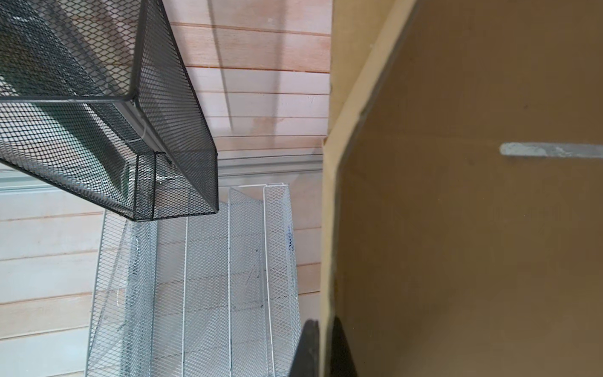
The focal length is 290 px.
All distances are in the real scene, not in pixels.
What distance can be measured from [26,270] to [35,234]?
0.06m

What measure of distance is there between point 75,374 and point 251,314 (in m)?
0.31

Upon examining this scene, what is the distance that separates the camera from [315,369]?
7.3 cm

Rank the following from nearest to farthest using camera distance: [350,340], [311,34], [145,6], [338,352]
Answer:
[338,352] → [350,340] → [145,6] → [311,34]

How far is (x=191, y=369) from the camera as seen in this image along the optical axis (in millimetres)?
554

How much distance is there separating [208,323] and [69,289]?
26.4 cm

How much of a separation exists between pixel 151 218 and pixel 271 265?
0.24m

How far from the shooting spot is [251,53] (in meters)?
0.37

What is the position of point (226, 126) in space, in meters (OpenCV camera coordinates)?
(-0.134, -0.106, 0.524)

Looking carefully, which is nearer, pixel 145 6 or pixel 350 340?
pixel 350 340

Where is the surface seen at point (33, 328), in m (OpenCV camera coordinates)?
(-0.475, 0.233, 0.558)

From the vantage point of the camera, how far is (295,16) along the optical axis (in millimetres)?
314

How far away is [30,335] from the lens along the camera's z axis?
1.820 feet

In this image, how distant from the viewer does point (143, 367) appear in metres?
0.53

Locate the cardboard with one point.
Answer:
(551, 252)

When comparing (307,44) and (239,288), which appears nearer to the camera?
(307,44)

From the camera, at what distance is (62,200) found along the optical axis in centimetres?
61.2

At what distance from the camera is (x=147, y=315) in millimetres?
554
